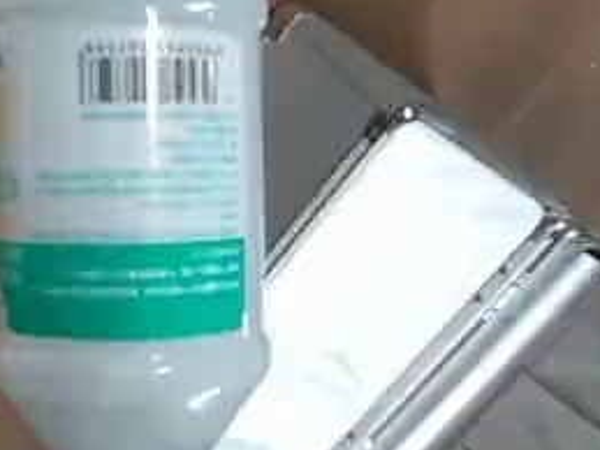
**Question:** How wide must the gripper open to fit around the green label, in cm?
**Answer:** 1.3 cm

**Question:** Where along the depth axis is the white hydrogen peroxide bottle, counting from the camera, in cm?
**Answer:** 12.4 cm

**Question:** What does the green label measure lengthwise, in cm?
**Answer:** 3.5 cm

